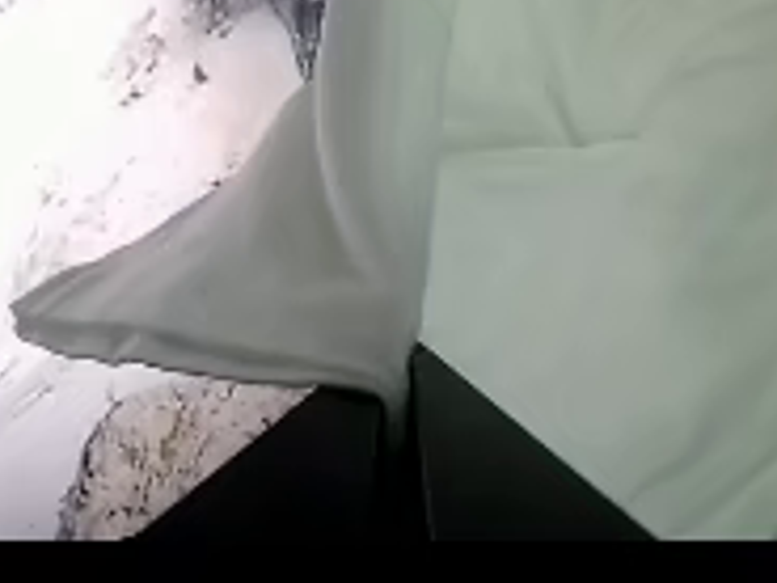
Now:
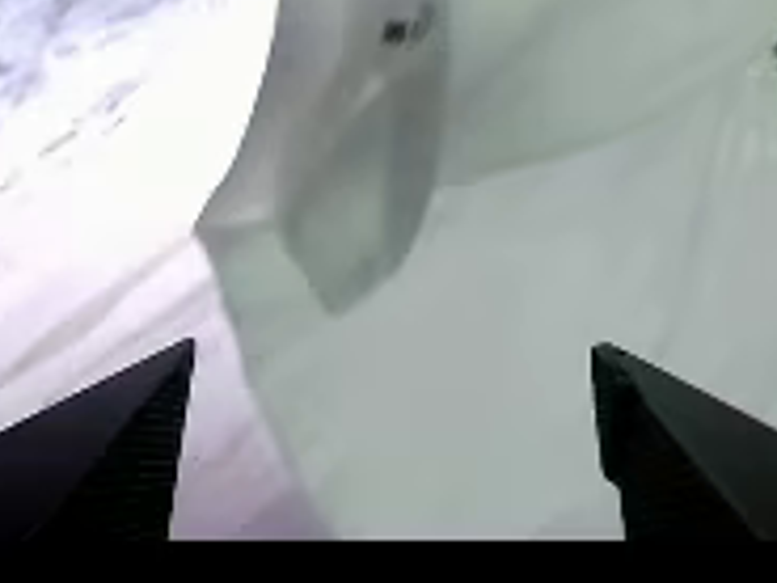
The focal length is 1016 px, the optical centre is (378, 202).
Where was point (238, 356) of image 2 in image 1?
out of view
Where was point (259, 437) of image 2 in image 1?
out of view
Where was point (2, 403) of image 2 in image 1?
out of view
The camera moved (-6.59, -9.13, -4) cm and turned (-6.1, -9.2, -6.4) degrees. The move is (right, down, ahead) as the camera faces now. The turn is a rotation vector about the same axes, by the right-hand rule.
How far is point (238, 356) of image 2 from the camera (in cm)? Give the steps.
Match in image 1: out of view, so can't triangulate
Depth ≈ 32.3 cm
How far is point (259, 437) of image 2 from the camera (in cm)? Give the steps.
Match in image 1: out of view, so can't triangulate
Depth ≈ 33.9 cm
